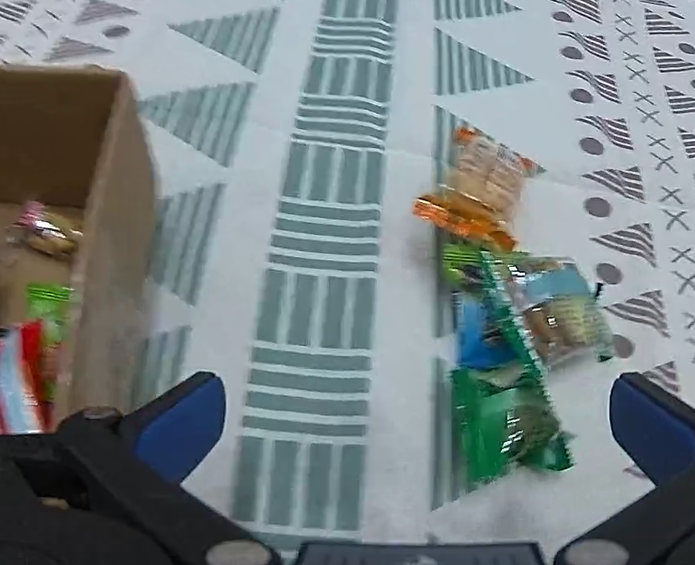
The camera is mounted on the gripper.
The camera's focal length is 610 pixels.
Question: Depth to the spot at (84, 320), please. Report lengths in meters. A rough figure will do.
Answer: about 0.18 m

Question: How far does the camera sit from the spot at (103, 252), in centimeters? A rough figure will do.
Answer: about 20 cm

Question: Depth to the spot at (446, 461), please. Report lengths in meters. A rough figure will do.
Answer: about 0.26 m

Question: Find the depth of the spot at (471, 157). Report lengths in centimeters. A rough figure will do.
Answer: about 31 cm

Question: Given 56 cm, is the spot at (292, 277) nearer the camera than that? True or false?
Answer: true

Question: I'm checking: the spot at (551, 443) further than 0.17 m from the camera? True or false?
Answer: true

